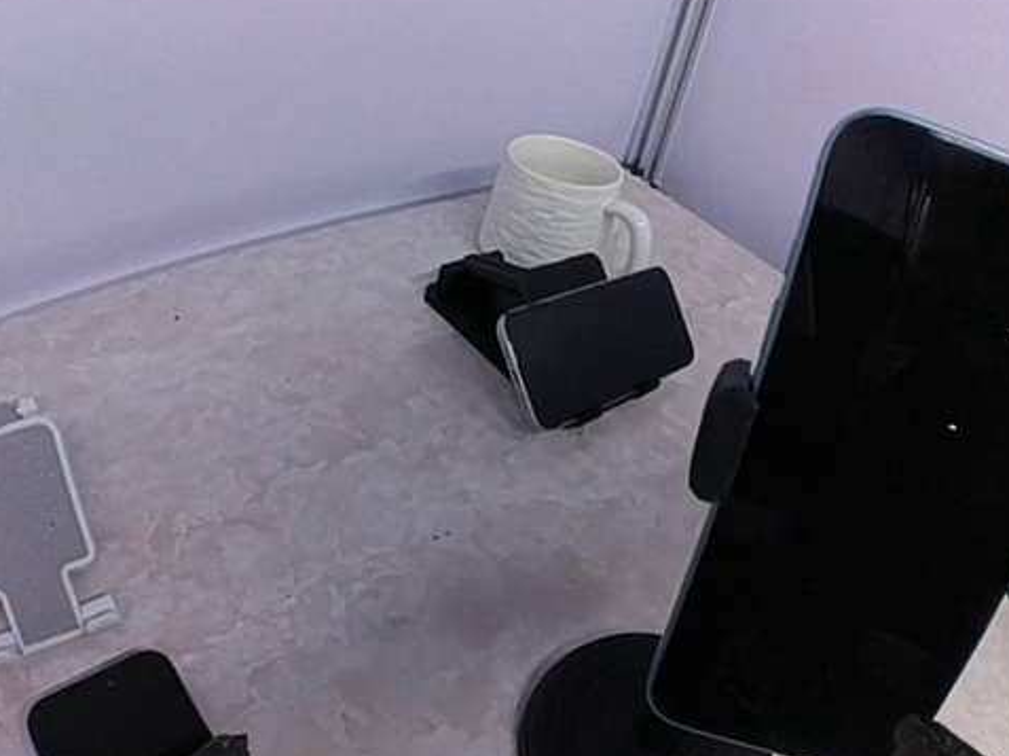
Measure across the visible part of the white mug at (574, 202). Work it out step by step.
Real size ≈ 10.6 cm
Edge pixels: (492, 197), (637, 207)
Apparent size = sqrt((637 - 492)^2 + (207 - 197)^2) = 145 px
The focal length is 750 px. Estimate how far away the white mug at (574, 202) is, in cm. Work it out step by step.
Depth = focal length * real size / apparent size = 750 * 10.6 / 145 = 54.8 cm
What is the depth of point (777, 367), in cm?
14.1
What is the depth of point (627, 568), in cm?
37.8
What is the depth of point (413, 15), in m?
0.516
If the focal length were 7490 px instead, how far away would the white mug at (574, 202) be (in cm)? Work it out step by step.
Depth = focal length * real size / apparent size = 7490 * 10.6 / 145 = 547.5 cm
